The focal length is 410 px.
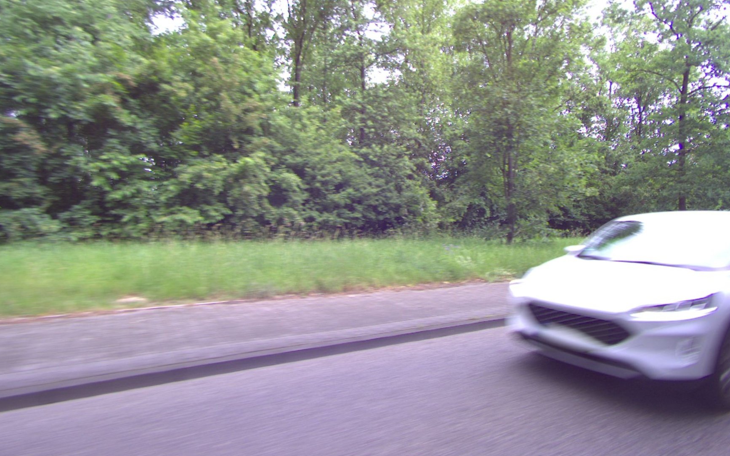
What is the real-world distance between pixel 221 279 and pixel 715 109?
29.1m

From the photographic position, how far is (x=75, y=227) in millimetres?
12092

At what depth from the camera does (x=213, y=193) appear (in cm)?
1493

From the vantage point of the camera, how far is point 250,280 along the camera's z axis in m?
7.52

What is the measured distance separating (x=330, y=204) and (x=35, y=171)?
987 cm

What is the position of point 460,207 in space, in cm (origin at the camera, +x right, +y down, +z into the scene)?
(521, -107, 2271)

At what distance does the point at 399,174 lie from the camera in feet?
72.1

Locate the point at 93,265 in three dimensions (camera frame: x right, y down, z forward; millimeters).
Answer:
(-5867, 776, 8793)

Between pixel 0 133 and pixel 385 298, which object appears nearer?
pixel 385 298

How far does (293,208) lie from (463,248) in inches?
260

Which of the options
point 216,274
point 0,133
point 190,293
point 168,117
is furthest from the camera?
point 168,117

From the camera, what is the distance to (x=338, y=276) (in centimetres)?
845

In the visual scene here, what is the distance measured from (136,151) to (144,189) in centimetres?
128

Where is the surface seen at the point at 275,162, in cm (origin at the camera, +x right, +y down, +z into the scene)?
(-368, -256, 1684)

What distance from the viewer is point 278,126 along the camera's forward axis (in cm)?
1747

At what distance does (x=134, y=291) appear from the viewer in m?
7.52

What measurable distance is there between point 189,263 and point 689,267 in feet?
26.5

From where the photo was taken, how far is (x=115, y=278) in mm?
7621

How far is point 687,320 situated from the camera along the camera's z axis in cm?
390

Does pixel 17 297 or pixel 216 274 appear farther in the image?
pixel 216 274

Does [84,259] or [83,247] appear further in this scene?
[83,247]

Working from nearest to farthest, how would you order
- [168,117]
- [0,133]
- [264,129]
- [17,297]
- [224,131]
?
[17,297] < [0,133] < [168,117] < [224,131] < [264,129]

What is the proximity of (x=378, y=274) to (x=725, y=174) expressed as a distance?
25.5 meters
